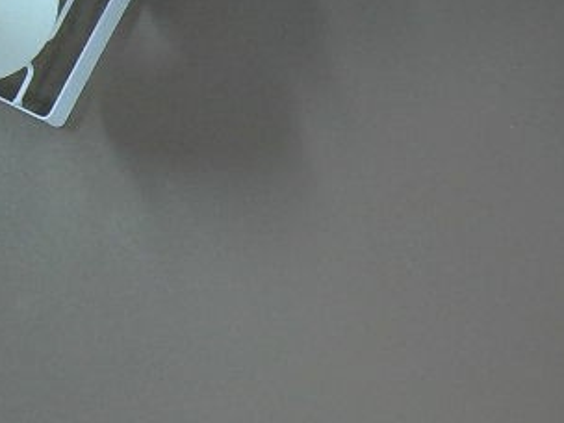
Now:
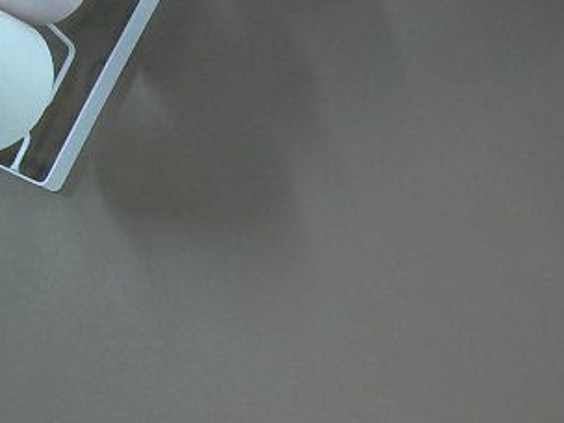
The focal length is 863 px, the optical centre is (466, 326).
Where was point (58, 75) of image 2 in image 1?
[62, 8]
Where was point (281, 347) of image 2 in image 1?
[285, 289]
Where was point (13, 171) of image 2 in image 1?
[16, 105]
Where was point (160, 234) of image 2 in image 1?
[164, 173]
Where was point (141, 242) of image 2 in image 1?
[145, 180]
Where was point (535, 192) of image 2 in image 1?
[546, 134]
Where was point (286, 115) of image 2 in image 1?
[294, 54]
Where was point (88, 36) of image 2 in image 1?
out of view
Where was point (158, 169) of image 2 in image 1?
[163, 107]
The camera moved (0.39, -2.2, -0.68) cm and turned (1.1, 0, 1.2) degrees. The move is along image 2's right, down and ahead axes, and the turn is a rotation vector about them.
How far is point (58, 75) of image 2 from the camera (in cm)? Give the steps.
Same point in image 1: (62, 8)
Lens distortion: small
Without the rotation = (62, 8) rotated by (-1.1, 0, -1.2) degrees = (58, 35)
Disparity in y = 35 - 75 = -40 px
Pixels from centre = 35 - 326 = -291 px
Depth = (focal length · move down - pixels from centre · move ahead) / disparity = (863 · (-2.2) - (-291) · (-0.68)) / (-40) = (-1898.6 - 197.88) / (-40) = -2096.48 / (-40) = 52.4 cm
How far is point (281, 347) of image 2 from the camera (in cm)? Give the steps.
Same point in image 1: (285, 289)
Lens distortion: small
Without the rotation = (285, 289) rotated by (-1.1, 0, -1.2) degrees = (285, 309)
Disparity in y = 309 - 347 = -38 px
Pixels from centre = 309 - 326 = -17 px
Depth = (focal length · move down - pixels from centre · move ahead) / disparity = (863 · (-2.2) - (-17) · (-0.68)) / (-38) = (-1898.6 - 11.56) / (-38) = -1910.16 / (-38) = 50.3 cm
